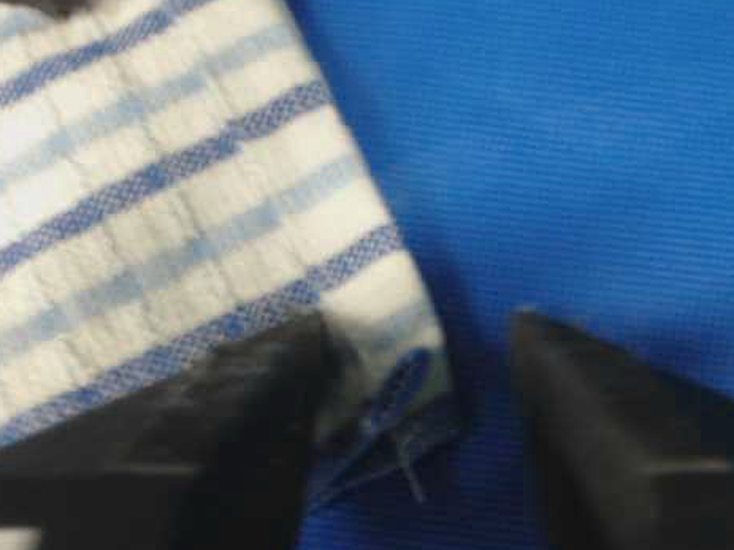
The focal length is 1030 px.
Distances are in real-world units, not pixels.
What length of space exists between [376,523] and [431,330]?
3.1 centimetres

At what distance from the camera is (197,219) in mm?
159

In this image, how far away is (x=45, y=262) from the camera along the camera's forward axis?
6.26 inches

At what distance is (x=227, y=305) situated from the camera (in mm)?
156

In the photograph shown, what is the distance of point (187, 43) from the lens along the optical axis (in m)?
0.17

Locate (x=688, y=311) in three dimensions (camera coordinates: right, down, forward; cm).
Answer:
(5.1, 0.6, 16.2)

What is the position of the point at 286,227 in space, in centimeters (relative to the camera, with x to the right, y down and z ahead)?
(-1.2, -0.7, 15.8)

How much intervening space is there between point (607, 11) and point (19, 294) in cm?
10.6

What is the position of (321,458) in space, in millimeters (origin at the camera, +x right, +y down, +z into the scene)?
(-7, 29, 162)

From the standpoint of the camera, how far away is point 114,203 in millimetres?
160

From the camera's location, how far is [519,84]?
0.17 meters

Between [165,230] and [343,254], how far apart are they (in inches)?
1.08

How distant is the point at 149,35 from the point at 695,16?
90mm

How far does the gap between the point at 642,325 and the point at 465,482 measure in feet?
0.12

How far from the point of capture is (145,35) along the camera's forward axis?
166 mm

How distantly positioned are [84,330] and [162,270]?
15mm

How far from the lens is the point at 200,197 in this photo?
0.525 ft

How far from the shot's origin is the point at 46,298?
15.8 cm
